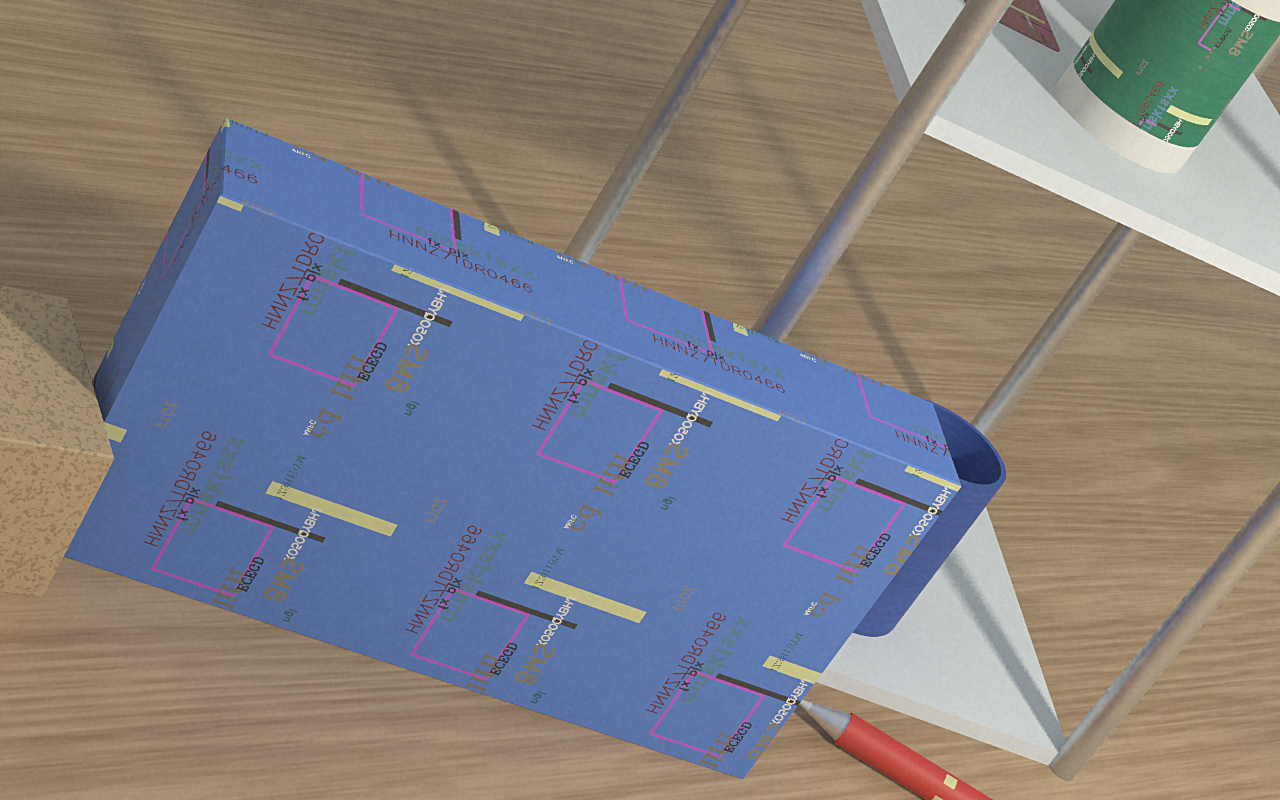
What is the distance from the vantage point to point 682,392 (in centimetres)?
98.7

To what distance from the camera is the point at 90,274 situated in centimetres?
116.9

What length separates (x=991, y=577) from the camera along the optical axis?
4.471 ft

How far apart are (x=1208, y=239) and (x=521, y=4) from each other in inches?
27.88

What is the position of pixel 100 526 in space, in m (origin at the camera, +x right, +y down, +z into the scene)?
(-0.216, 0.051, 0.995)

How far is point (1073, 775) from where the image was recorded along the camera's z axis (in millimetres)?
1255

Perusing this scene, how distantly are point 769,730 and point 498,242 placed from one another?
0.262m

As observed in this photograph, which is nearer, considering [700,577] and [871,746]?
[700,577]

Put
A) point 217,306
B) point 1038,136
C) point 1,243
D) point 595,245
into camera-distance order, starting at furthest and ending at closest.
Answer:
point 595,245 > point 1,243 > point 1038,136 > point 217,306

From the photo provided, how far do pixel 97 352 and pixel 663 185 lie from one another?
528 millimetres

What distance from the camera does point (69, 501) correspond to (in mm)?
948

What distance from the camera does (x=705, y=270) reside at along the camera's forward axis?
1.503 metres

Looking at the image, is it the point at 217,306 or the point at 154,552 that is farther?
the point at 154,552

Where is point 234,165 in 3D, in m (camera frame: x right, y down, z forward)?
(-0.153, -0.088, 0.934)

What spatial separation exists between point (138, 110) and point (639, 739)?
0.456m

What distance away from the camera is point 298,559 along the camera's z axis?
3.333 ft

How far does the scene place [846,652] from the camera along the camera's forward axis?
4.026 ft

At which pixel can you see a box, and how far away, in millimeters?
(495,460), 997 millimeters
